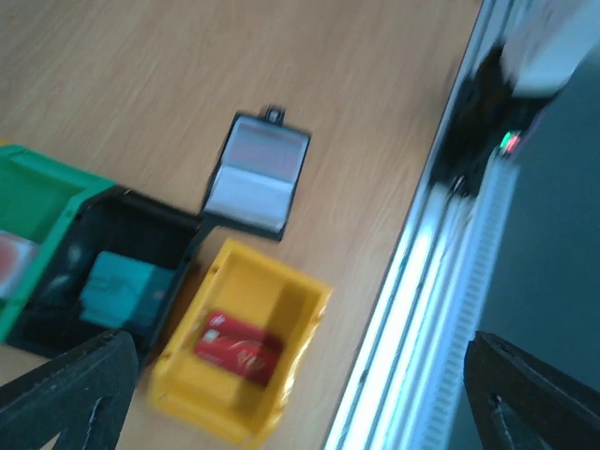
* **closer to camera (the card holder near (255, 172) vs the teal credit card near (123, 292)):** The teal credit card
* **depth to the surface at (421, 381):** 17 inches
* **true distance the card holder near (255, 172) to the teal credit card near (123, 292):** 8 inches
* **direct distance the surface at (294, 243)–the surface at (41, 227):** 11 inches
